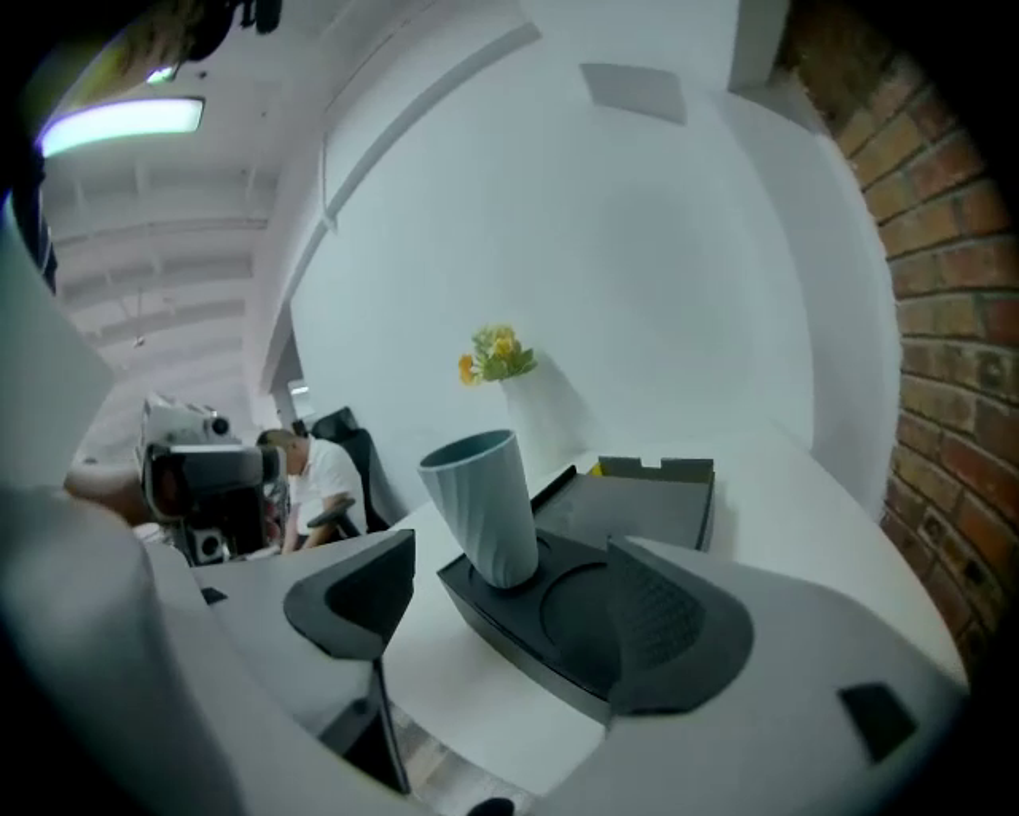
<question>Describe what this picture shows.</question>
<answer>A gripper's two dark-tipped jaws are open in front of a ridged blue-grey cup on a black tray, with yellow flowers in a white vase on the white table and a person seated in the background.</answer>
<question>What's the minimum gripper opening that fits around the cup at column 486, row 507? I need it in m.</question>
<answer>It measures about 0.062 metres.</answer>
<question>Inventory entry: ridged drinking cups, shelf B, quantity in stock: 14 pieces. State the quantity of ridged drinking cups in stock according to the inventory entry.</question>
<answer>The inventory entry lists 14 pieces in stock.</answer>
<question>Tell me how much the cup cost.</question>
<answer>Can't tell from the photo</answer>
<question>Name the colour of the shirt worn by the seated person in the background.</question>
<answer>White</answer>
